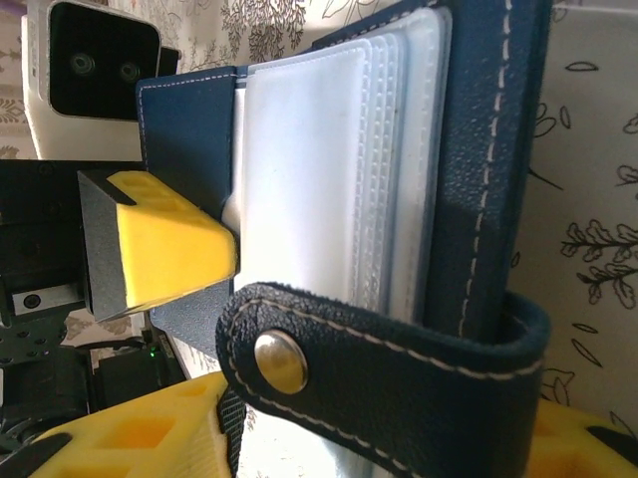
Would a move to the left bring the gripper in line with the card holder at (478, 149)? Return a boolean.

false

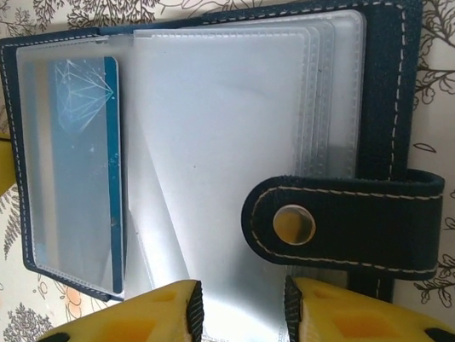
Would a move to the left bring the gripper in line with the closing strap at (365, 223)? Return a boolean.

false

